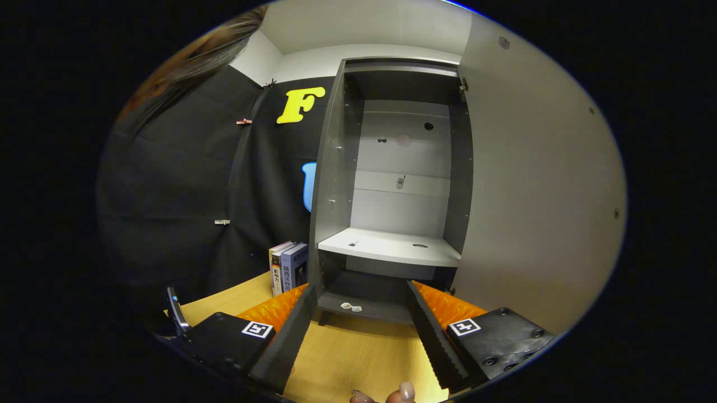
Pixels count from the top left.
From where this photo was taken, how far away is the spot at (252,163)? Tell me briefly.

Around 83.4 cm.

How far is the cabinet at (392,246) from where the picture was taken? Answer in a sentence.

That's 44.1 cm.

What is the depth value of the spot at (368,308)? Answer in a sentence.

It's about 41.5 cm away.

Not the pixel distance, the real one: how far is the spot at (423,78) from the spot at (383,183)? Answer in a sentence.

The distance is about 42.7 cm.

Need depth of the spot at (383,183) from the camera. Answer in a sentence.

The depth is 61.8 cm.

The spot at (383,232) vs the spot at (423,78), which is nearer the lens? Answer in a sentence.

I'd say the spot at (423,78).

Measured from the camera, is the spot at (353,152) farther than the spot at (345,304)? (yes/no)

yes

